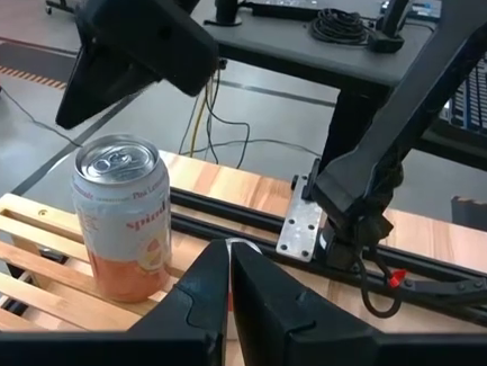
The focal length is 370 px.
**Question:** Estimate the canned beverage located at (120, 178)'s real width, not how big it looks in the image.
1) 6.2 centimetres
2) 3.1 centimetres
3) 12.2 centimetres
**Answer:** 1)

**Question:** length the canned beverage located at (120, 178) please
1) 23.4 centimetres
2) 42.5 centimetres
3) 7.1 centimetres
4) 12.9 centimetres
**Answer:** 4)

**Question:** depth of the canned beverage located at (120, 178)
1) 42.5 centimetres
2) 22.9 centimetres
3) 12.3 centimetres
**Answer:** 2)

